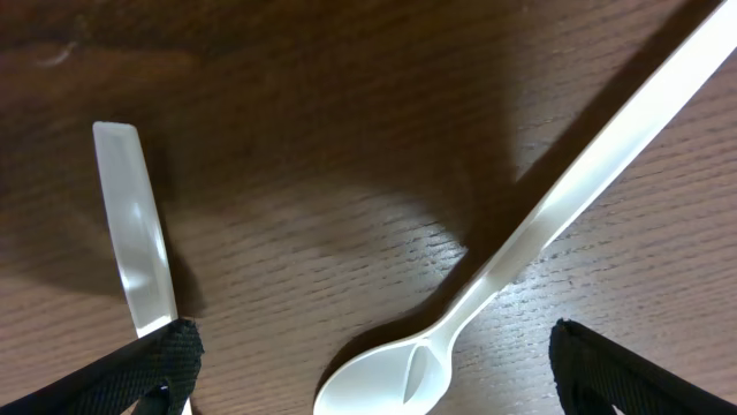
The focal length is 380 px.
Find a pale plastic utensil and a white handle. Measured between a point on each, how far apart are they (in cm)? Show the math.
Pale plastic utensil: at (134, 225), depth ~ 8.5 cm
White handle: at (671, 85), depth ~ 7.8 cm
Difference across the image ~ 12.2 cm
Depth difference = 8.5 - 7.8 = 0.7 cm
Distance = sqrt(difference across the image**2 + depth difference**2) = sqrt(12.2**2 + 0.7**2) = 12.2 cm
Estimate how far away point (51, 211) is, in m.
0.085
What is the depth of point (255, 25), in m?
0.070
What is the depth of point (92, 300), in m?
0.098
